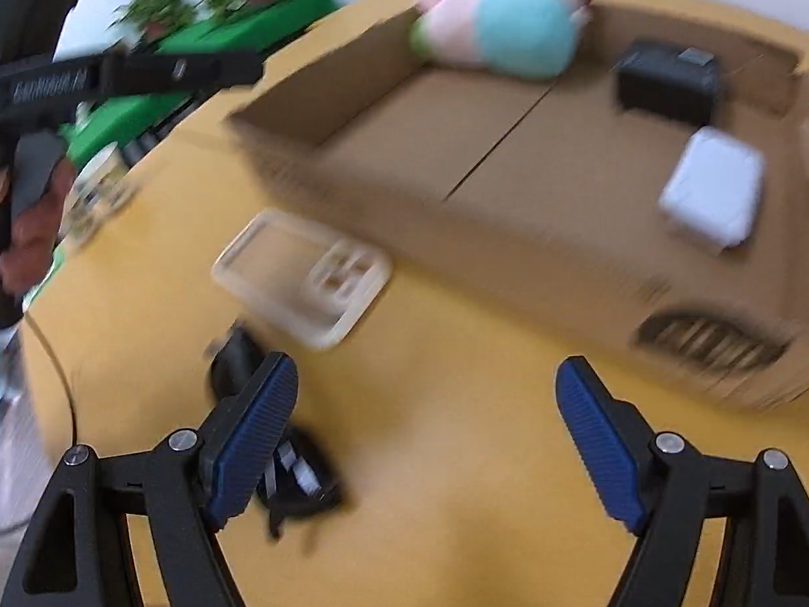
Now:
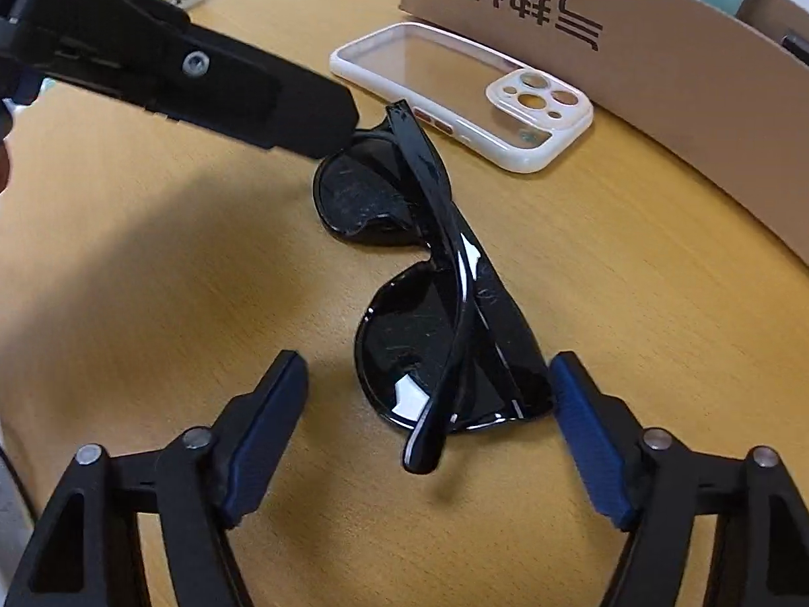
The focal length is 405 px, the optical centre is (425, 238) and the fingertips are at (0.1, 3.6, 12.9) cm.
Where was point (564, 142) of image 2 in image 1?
[356, 315]
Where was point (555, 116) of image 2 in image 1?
[349, 292]
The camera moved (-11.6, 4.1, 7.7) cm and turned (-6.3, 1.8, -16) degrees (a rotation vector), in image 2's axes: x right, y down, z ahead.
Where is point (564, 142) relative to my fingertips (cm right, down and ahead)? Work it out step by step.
In image 1: (356, 315)
Lens distortion: small
Without the rotation = (356, 315) rotated by (6.3, -1.8, 16) degrees = (332, 247)
Disparity in x = 332 − 564 = -232 px
Pixels from centre = 332 − 425 = -93 px
Depth = (focal length × move right − pixels from centre × move ahead) / disparity = (405 × (-11.6) − (-93) × 7.7) / (-232) = (-4698 − (-716.1)) / (-232) = -3981.9 / (-232) = 17.2 cm
Right of the camera ≈ 6.3 cm
Down from the camera ≈ -4.4 cm
From the fingertips = (right, down, depth) − fingertips = (6.3, -4.4, 17.2) − (0.1, 3.6, 12.9) = (6.2, -8.0, 4.3) cm
Between the fingers? no
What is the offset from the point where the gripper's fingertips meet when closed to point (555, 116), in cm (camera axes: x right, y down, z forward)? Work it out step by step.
In image 1: (349, 292)
Lens distortion: small
Without the rotation = (349, 292) rotated by (6.3, -1.8, 16) degrees = (331, 223)
Disparity in x = 331 − 555 = -224 px
Pixels from centre = 331 − 425 = -94 px
Depth = (focal length × move right − pixels from centre × move ahead) / disparity = (405 × (-11.6) − (-94) × 7.7) / (-224) = (-4698 − (-723.8)) / (-224) = -3974.2 / (-224) = 17.7 cm
Right of the camera ≈ 6.1 cm
Down from the camera ≈ -5.8 cm
From the fingertips = (right, down, depth) − fingertips = (6.1, -5.8, 17.7) − (0.1, 3.6, 12.9) = (6.0, -9.4, 4.8) cm
Between the fingers? no
